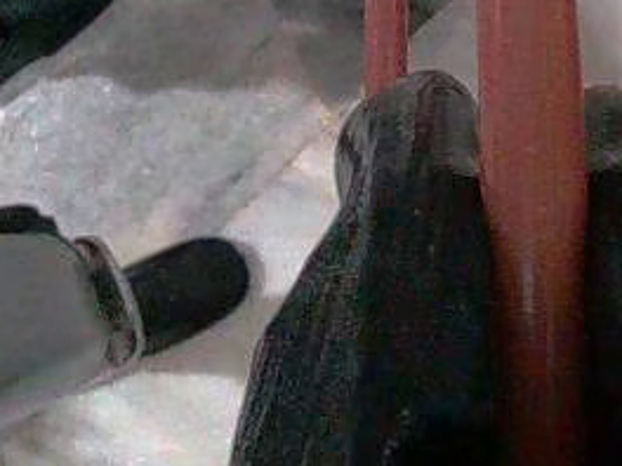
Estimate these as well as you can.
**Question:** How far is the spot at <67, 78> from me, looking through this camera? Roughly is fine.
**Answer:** The spot at <67, 78> appears at a camera distance of 29 in.

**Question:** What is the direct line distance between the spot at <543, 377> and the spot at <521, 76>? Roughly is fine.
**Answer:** The spot at <521, 76> lies at a distance from the spot at <543, 377> of about 1 in.

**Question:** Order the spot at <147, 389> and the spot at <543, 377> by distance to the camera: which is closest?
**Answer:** In this photo, of the spot at <147, 389> and the spot at <543, 377>, the one closer to the camera is the spot at <543, 377>.

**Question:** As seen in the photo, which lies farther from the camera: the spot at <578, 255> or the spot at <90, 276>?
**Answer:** From the camera's viewpoint, the farther of the spot at <578, 255> and the spot at <90, 276> is the spot at <90, 276>.

